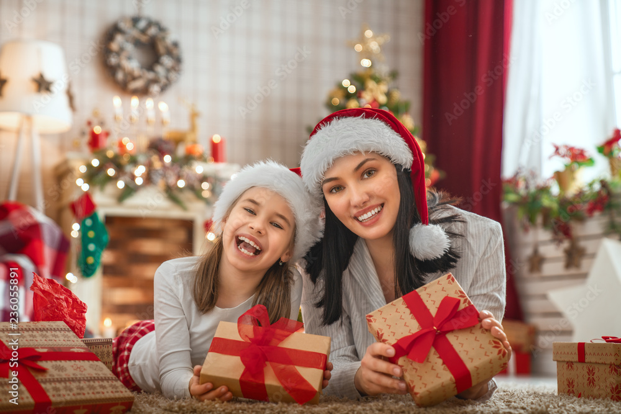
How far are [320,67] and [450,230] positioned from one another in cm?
381

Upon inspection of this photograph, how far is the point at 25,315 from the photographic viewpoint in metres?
2.69

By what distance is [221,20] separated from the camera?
482 cm

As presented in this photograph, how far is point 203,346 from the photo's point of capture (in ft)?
4.95

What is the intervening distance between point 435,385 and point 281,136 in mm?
3938

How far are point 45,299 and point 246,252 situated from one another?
53 cm

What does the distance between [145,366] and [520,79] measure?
3.46 meters

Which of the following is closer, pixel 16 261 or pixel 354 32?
pixel 16 261

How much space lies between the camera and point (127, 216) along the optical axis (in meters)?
4.00

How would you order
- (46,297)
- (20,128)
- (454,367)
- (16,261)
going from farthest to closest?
(20,128) > (16,261) > (46,297) > (454,367)

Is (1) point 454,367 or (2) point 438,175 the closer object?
(1) point 454,367

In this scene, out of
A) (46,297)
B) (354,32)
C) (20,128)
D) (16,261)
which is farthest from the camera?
(354,32)

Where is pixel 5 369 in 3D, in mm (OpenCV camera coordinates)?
(-579, 308, 1054)

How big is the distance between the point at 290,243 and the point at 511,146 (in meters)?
3.04

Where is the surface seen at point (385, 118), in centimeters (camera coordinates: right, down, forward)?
(21, -25, 157)

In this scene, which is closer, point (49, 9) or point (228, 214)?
point (228, 214)

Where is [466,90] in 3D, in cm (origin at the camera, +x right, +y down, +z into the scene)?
(125, -93, 445)

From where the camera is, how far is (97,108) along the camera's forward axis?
14.3 feet

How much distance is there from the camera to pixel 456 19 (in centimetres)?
470

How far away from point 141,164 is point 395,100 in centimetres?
188

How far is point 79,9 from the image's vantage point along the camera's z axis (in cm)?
442

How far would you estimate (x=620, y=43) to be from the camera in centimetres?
321

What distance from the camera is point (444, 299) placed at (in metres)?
1.20
